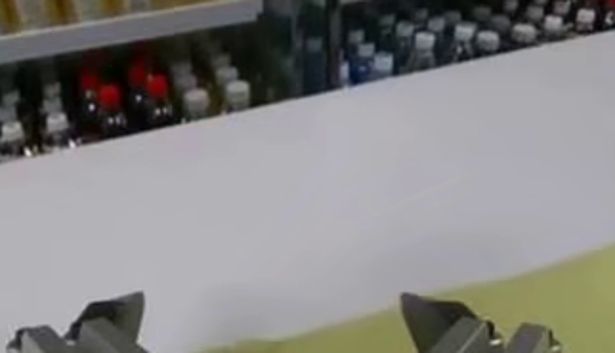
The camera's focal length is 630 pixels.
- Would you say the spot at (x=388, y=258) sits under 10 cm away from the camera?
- No.
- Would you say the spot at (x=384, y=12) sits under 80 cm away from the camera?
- No.
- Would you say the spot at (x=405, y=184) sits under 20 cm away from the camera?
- No.
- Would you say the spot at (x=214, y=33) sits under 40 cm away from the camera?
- No.
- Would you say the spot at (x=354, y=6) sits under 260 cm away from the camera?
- Yes.
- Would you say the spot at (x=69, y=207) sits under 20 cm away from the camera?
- No.
